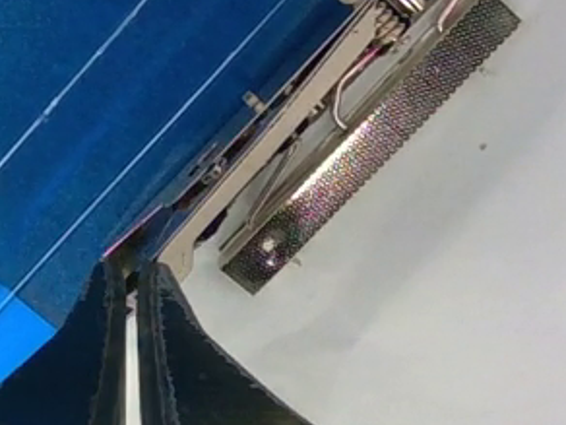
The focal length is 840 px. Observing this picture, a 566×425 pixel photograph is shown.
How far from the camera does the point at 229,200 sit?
160 millimetres

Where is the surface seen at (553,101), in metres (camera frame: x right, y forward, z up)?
(0.049, 0.164, 0.021)

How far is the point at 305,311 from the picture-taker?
0.171 meters

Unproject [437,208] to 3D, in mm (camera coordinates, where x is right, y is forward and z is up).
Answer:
(29, 168, 1)

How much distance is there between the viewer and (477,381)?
0.183 m

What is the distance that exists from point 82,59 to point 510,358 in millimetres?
106

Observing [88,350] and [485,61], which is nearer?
[88,350]

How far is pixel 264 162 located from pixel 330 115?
1.5 centimetres

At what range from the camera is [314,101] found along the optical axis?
156 millimetres

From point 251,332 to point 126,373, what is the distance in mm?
78

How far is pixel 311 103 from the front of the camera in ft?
0.513

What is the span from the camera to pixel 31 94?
0.482 feet

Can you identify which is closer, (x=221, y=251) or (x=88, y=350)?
(x=88, y=350)

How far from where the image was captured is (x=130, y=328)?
0.108 m

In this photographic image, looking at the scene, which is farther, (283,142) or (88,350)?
(283,142)

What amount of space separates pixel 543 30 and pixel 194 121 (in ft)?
0.212

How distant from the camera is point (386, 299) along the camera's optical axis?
0.567 ft

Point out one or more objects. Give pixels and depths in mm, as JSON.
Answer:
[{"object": "metal clip", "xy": [353, 113], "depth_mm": 158}]
